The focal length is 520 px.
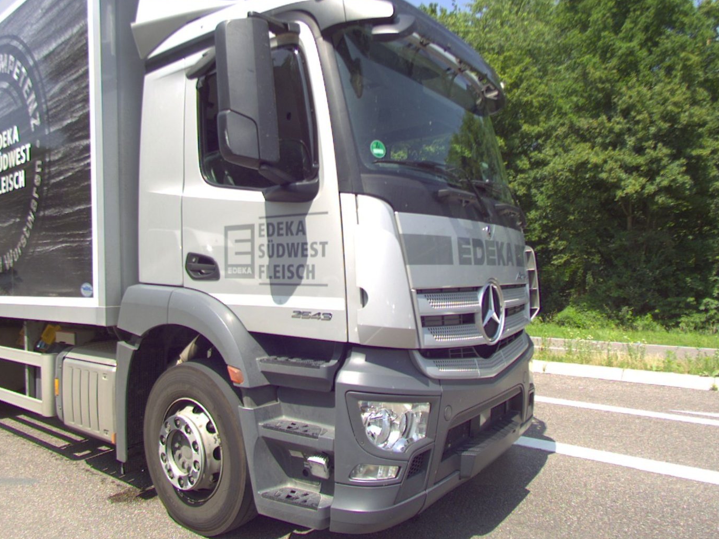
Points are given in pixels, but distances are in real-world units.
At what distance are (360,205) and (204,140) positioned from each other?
1152 mm

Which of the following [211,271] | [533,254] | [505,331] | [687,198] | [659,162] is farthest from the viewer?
[687,198]

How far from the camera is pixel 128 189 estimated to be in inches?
133

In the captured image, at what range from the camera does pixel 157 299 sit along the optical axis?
2978mm

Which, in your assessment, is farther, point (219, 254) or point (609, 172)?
point (609, 172)

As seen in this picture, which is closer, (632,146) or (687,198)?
(632,146)

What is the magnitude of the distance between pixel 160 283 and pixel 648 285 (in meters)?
22.0

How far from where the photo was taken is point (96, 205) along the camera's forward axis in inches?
130

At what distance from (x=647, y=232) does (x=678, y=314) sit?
11.9 ft

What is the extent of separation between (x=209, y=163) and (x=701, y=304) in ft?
75.1

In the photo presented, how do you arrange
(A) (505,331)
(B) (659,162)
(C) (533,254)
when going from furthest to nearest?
(B) (659,162) > (C) (533,254) > (A) (505,331)

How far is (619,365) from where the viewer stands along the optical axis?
7916 millimetres

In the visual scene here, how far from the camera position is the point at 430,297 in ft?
8.00

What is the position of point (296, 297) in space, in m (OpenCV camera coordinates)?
(-0.30, 0.13, 2.46)

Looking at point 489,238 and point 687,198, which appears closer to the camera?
point 489,238

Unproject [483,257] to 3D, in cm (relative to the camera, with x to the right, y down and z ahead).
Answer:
(65, -6, 287)

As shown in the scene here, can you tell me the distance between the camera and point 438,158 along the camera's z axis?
2.63 meters

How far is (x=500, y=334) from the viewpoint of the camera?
119 inches

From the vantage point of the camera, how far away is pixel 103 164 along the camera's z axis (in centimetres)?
325

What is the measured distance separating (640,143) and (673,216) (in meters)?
4.36

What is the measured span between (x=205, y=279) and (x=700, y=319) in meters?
22.0

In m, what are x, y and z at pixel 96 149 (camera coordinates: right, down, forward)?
(-1.75, -0.78, 3.35)

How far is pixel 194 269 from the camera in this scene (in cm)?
290
